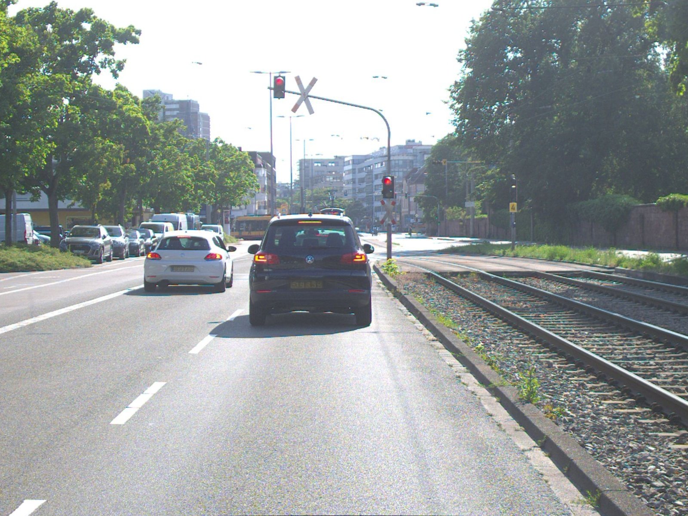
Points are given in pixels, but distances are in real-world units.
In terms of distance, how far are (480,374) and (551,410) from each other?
304cm

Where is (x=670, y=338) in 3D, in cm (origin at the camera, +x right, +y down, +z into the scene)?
(417, 102, 1889)

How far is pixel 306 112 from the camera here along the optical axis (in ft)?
159

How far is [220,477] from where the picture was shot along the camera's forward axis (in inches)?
336

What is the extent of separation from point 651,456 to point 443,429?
5.42 ft

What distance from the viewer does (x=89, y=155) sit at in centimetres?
6863

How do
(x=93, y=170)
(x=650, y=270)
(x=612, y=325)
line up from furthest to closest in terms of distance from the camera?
(x=93, y=170) > (x=650, y=270) > (x=612, y=325)

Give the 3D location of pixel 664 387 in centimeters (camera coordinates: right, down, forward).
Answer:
(302, 121, 1390)

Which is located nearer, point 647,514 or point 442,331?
point 647,514

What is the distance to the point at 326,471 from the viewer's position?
8764 millimetres

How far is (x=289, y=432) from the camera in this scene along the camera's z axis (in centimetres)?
1033

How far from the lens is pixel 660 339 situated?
63.5ft

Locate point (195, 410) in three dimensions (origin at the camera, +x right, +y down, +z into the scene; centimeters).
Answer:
(-117, 120, 1164)

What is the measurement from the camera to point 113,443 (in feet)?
32.7

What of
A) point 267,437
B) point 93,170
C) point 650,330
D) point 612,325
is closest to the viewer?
point 267,437

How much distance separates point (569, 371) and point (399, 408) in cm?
384

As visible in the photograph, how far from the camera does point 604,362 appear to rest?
50.5 feet

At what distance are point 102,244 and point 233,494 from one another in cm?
5808

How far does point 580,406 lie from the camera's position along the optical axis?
39.5ft

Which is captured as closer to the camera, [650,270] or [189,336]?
[189,336]

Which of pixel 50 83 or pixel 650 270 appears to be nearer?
pixel 650 270

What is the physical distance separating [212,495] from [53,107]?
53.8 metres

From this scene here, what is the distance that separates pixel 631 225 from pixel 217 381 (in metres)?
61.9
